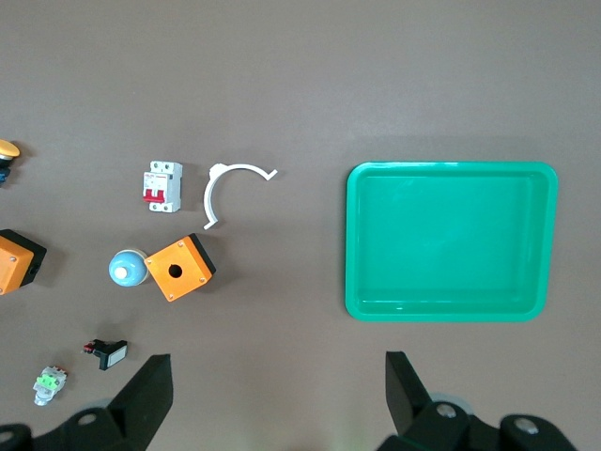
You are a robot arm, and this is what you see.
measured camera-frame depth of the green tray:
23.9 in.
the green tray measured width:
13.0 in.
